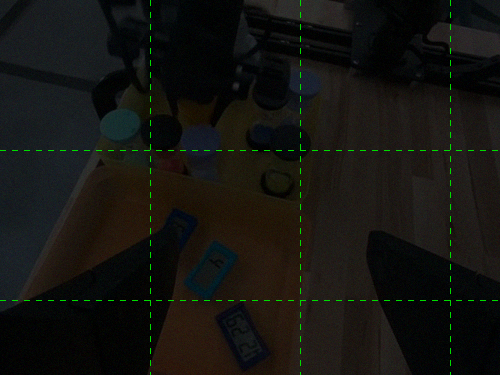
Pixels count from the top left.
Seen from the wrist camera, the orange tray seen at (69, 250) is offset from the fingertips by 20.8 centimetres left.
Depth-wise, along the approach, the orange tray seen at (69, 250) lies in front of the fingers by 22.9 centimetres.
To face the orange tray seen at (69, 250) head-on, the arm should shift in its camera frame down.
